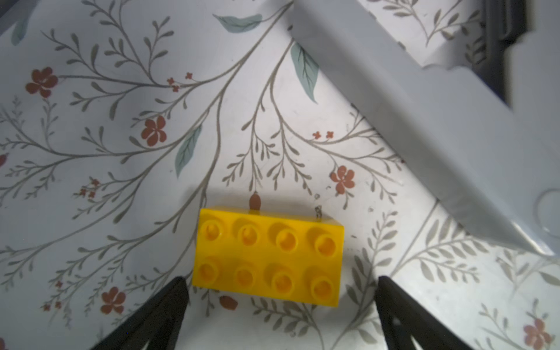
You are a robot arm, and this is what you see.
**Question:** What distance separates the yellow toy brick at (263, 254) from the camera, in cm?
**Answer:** 8.7

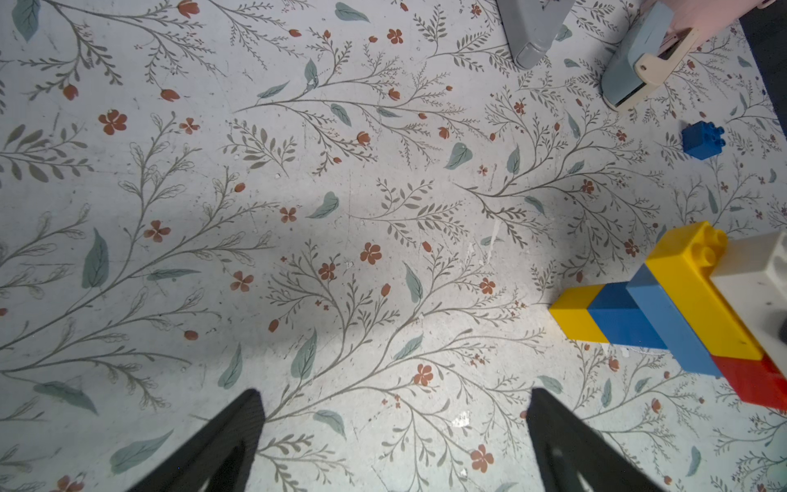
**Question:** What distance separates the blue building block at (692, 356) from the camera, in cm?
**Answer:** 16.6

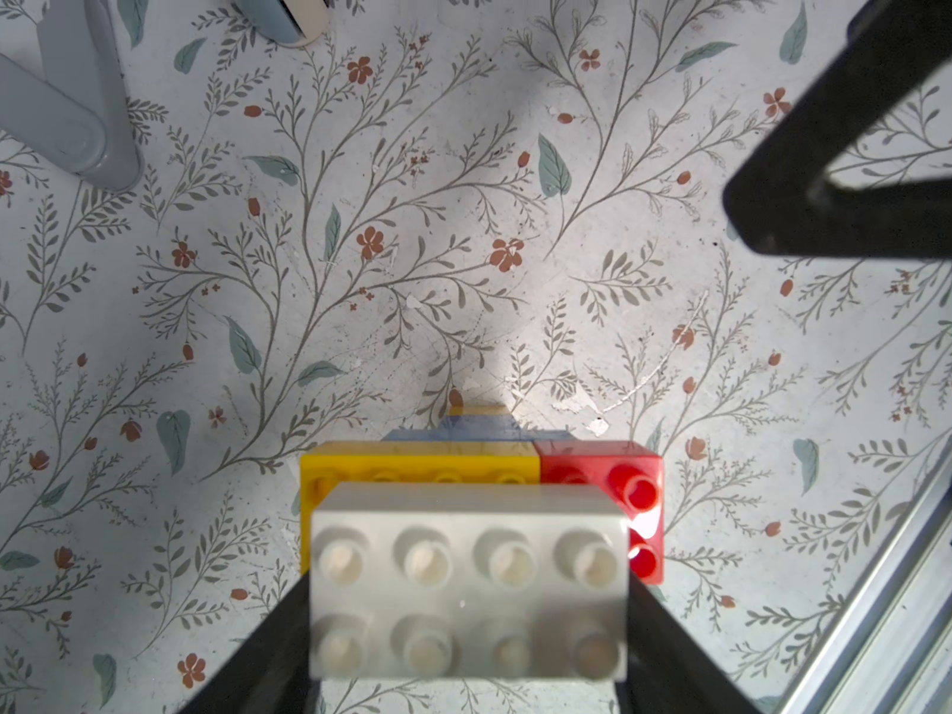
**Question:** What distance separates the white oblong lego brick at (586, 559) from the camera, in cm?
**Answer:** 7.8

